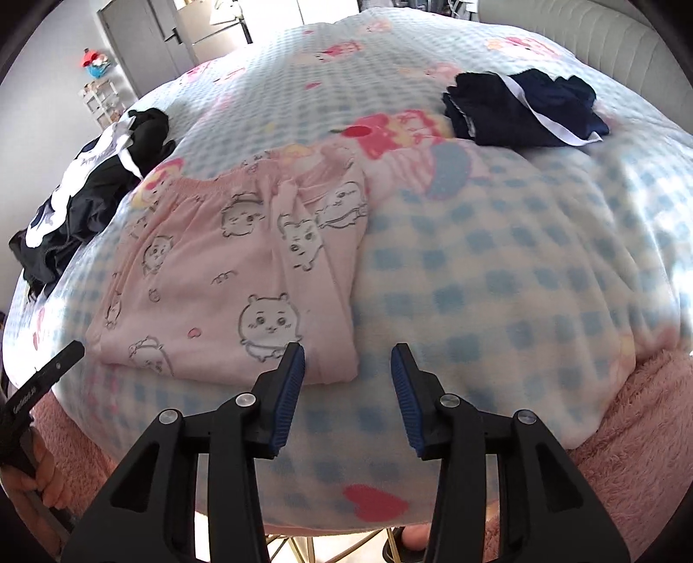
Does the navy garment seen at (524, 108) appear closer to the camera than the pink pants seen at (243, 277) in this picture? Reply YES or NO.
NO
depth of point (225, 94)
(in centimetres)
~51.1cm
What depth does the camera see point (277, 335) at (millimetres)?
~150mm
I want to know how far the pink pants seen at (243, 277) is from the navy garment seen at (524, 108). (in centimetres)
~34.7cm
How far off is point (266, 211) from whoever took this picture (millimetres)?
~190mm
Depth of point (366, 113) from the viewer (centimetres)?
~29.8cm
